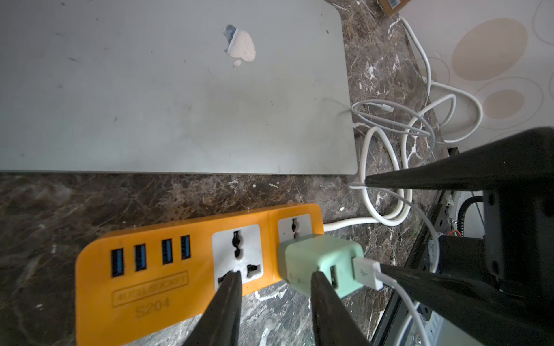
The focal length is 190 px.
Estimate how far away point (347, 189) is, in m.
0.244
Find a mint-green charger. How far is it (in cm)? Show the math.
Position in the image: (312, 254)
Edge pixels: (278, 266), (352, 266)
Apparent span = 352 - 278 = 74 px
Physical span ≈ 4.9 cm
Distance = focal length * physical span / apparent span = 190 * 4.9 / 74 = 12.6 cm
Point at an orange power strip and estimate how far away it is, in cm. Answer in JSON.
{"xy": [150, 284], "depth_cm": 10.1}
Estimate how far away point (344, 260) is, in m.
0.116
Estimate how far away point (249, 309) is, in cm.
15.8
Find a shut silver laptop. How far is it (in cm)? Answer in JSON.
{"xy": [179, 90], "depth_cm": 13.8}
